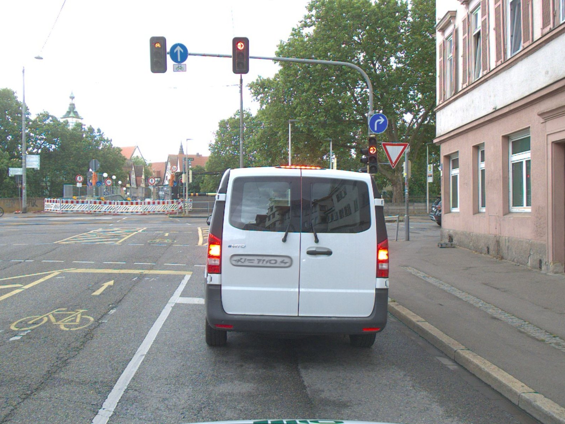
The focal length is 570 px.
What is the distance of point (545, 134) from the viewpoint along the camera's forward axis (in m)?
12.0

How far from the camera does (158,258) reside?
14.4m

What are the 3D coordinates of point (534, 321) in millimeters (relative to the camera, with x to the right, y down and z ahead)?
(3286, 1364, 7534)

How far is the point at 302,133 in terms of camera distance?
48545 mm

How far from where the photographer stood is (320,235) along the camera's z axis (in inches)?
214

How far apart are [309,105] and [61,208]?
68.6 feet

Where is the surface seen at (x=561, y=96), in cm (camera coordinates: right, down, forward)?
(544, -215, 1124)

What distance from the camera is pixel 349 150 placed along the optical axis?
48986 mm

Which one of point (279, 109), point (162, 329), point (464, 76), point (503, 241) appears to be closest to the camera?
point (162, 329)

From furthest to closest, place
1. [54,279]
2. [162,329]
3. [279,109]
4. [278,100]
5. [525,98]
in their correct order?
1. [278,100]
2. [279,109]
3. [525,98]
4. [54,279]
5. [162,329]

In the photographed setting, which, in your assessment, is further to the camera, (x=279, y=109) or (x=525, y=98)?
(x=279, y=109)

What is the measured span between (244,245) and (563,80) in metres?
8.45

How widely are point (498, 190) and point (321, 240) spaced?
10496 millimetres

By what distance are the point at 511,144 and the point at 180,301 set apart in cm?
951

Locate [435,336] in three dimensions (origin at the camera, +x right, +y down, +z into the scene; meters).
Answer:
(1.72, 1.33, 6.47)

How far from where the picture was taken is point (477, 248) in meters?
16.1

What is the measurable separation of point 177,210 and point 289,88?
13240mm

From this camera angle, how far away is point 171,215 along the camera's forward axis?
127 feet

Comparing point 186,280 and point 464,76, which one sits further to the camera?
point 464,76

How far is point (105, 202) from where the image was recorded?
45389 millimetres

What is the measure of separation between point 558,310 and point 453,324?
2245 mm

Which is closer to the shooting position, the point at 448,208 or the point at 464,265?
the point at 464,265

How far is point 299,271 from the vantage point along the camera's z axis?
545 centimetres
